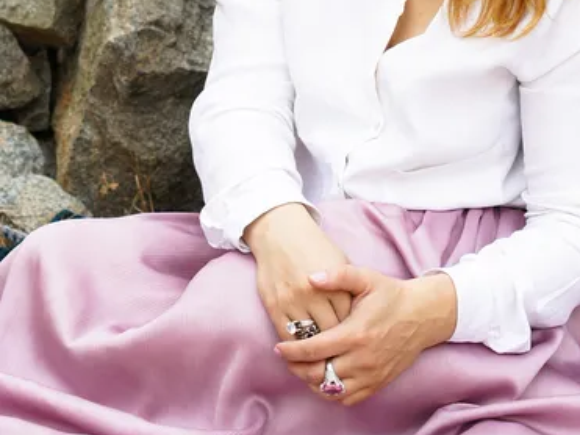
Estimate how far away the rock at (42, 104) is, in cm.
366.8
